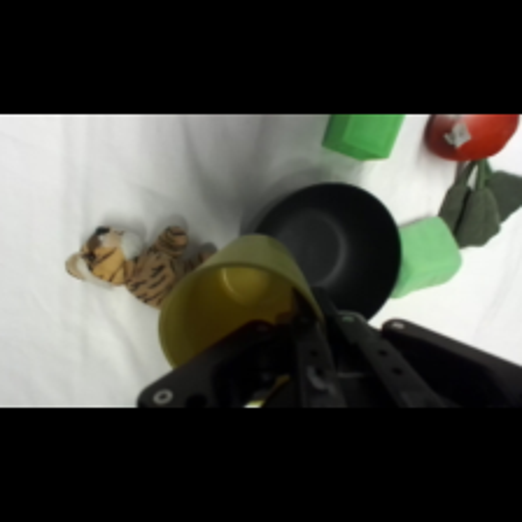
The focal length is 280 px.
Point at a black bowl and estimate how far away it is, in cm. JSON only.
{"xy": [336, 243], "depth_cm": 36.2}
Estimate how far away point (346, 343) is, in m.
0.103
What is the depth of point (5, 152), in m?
0.280
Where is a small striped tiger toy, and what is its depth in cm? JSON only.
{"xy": [133, 262], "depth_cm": 28.9}
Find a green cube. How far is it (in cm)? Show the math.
Location: (362, 131)
Endpoints: (325, 137), (397, 137)
Size in pixels = 397 - 325 = 72 px
Real size ≈ 7.3 cm
Depth = focal length × real size / size in pixels = 280 × 7.3 / 72 = 28.4 cm
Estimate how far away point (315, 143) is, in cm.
32.6
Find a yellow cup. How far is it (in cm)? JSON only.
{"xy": [227, 306], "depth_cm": 19.0}
